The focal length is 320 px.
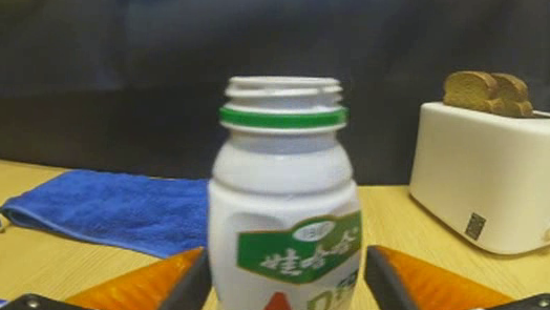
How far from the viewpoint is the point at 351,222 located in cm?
10.7

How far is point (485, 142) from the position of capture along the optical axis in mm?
244

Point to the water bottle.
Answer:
(283,224)

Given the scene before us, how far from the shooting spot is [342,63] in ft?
1.29

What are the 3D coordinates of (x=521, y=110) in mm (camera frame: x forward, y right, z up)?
(248, 258, 50)

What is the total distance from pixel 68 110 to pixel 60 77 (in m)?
0.07

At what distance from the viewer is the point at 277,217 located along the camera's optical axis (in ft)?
0.32

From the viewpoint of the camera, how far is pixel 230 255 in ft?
0.35

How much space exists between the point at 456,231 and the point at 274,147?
0.29m

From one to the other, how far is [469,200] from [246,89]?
0.28m

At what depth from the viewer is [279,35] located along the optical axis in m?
0.39

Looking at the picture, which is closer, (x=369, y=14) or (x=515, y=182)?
(x=515, y=182)

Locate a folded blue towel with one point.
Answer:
[109,208]

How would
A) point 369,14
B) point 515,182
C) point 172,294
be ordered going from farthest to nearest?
point 369,14
point 515,182
point 172,294

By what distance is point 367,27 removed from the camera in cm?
37.2

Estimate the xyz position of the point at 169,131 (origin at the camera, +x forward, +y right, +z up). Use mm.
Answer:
(445, -153, 38)

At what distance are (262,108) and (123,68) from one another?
40.6cm

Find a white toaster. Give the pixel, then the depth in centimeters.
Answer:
(506, 173), 21.7 centimeters

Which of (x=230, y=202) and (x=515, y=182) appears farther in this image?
(x=515, y=182)

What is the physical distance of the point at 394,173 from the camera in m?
0.45
